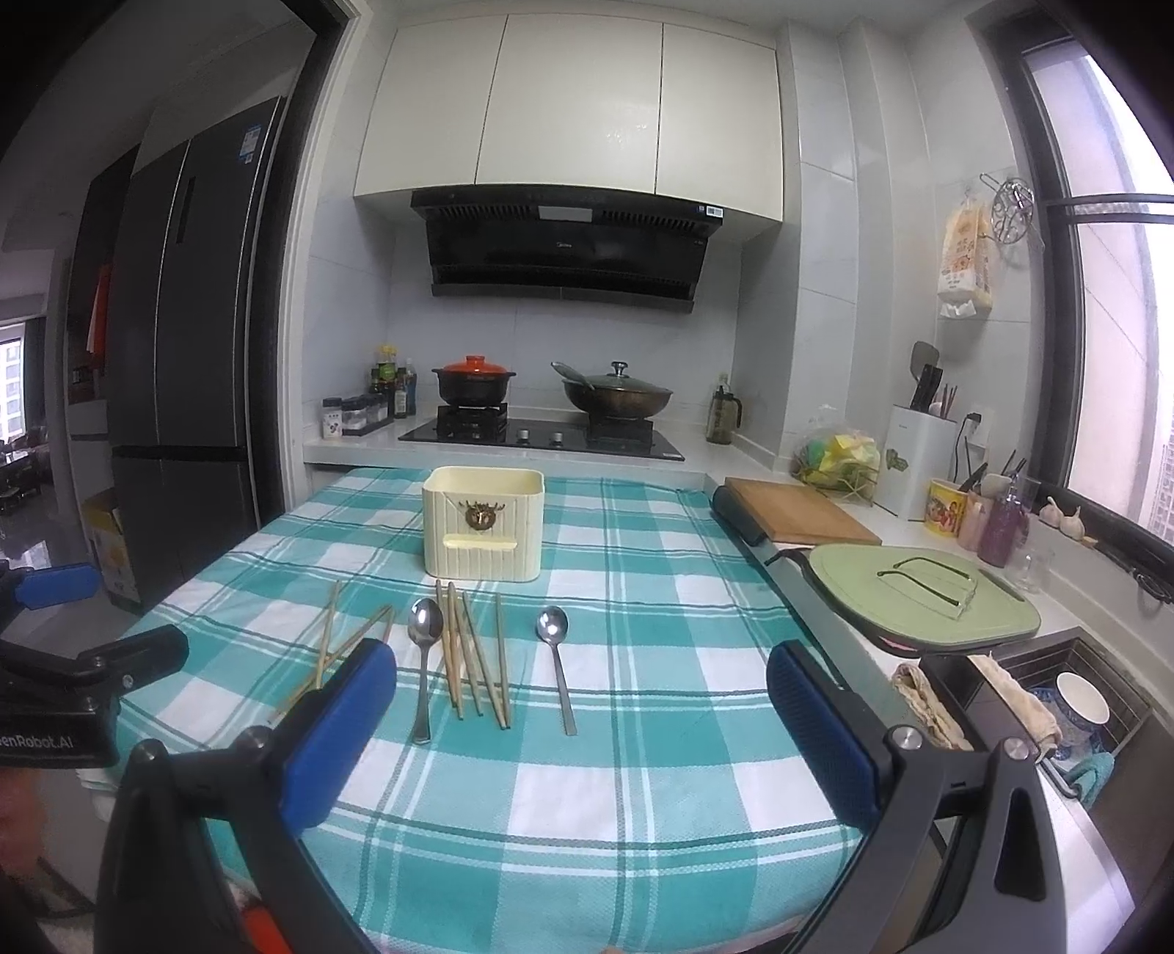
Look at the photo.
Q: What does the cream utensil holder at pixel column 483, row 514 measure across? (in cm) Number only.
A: 15.4
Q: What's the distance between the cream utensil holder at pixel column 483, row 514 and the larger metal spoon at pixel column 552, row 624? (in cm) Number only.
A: 16.5
